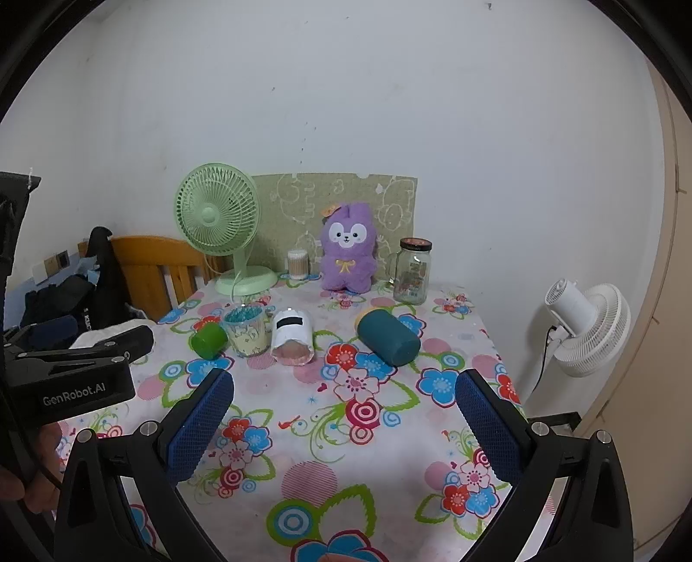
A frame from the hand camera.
Depth-wise, which is further back, point <482, 191> or the green fan at <219, 216>?
Answer: point <482, 191>
In this picture, how far from the camera is point <412, 162>?
Answer: about 23.6 inches
Which is farther away in this picture, the purple plush at <347, 255> or point <461, 501>?
Answer: the purple plush at <347, 255>
Looking at this photo, is point <409, 507> farther from the camera than point <368, 295>?
Answer: no
Give me the range from the camera to point <282, 174>.
Answer: about 25.9 inches
